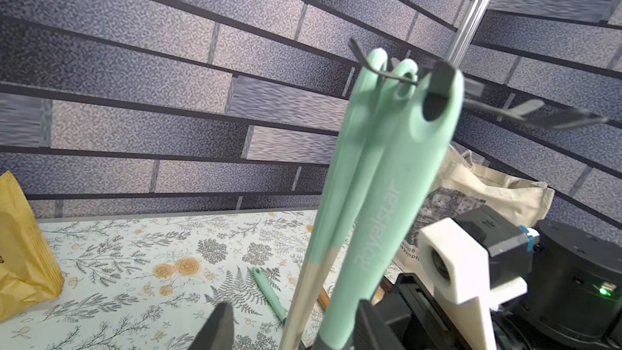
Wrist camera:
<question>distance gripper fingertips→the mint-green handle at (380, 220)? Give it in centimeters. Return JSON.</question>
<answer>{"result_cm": 4.7}</answer>
